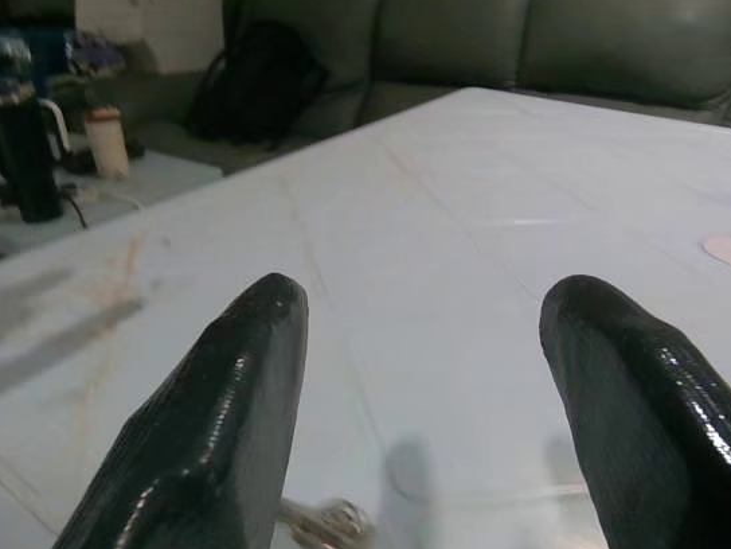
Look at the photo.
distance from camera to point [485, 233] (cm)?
36.9
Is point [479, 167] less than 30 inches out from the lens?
yep
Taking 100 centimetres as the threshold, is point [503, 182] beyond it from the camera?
nope
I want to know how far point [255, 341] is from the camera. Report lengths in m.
0.074
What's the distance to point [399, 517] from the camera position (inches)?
7.0
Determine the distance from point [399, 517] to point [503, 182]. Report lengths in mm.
340
